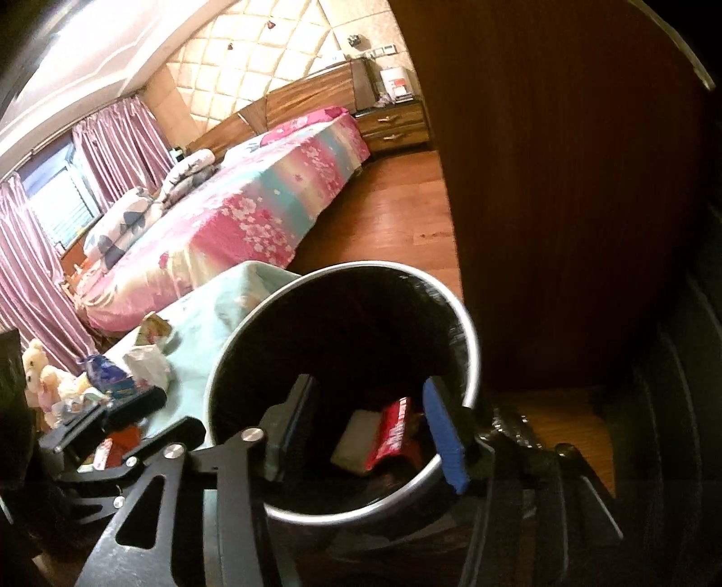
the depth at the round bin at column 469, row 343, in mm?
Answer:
Approximately 149mm
